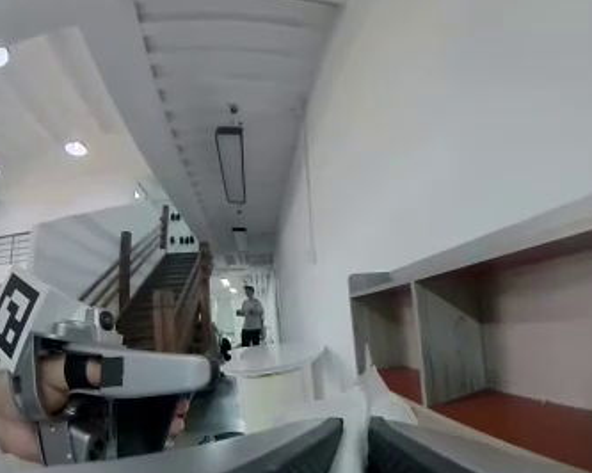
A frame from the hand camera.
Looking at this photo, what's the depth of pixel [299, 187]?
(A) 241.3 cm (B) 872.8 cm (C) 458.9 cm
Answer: A
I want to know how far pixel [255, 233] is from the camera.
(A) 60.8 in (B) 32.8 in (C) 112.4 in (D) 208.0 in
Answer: D
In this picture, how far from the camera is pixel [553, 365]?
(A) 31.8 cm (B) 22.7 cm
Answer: B
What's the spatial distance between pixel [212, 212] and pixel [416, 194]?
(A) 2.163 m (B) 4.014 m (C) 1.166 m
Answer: B
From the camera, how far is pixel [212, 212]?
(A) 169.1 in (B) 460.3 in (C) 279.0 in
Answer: A
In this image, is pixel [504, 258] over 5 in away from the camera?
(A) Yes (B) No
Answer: A
